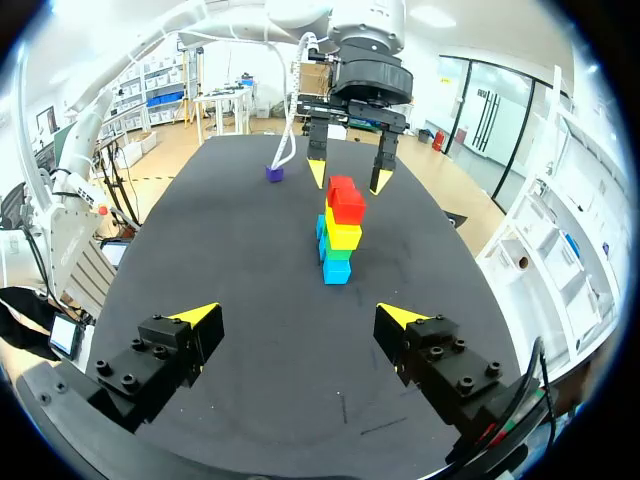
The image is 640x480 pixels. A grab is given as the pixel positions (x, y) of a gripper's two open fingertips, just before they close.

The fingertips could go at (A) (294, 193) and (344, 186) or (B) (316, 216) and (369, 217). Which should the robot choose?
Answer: B

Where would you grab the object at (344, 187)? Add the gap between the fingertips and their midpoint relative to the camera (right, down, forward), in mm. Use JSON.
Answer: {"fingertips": [[321, 192], [367, 233]], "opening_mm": 90, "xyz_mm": [45, -28, 262]}

